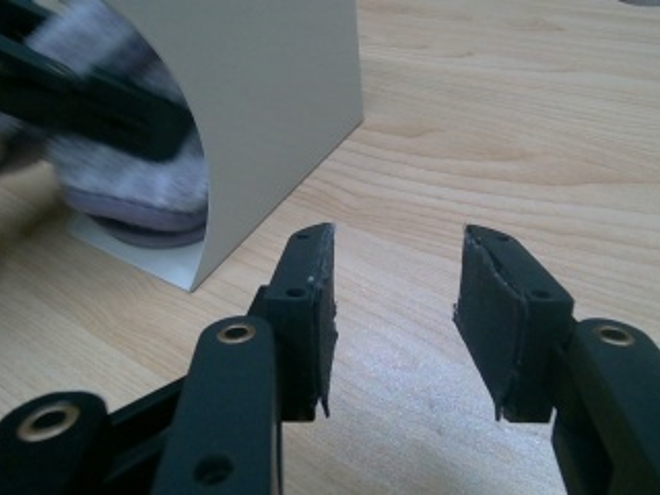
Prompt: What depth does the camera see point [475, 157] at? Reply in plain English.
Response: It's roughly 21.6 cm from the lens.

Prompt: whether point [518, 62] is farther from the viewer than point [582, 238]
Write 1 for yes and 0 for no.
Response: 1

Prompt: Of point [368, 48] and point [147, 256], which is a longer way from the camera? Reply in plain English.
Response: Point [368, 48] lies farther out.

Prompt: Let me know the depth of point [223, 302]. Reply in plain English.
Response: It's about 17.2 cm away.

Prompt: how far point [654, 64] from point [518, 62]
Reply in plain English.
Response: It comes to 8.1 cm.

